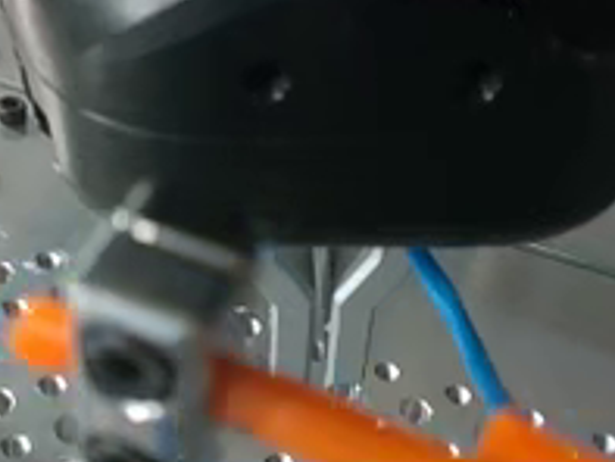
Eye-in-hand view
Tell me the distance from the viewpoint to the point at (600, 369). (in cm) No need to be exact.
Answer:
~27 cm
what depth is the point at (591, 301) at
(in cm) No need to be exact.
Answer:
~30 cm
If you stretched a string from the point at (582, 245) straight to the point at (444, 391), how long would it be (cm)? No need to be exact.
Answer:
~9 cm
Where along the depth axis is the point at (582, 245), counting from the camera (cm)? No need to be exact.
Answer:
~31 cm
